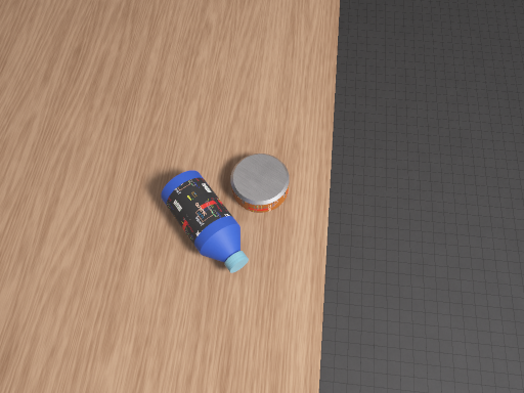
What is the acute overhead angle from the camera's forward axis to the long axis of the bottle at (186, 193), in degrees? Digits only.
34
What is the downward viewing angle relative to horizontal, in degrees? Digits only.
64
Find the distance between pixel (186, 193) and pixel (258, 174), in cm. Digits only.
11
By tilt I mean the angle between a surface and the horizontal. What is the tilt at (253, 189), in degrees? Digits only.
0
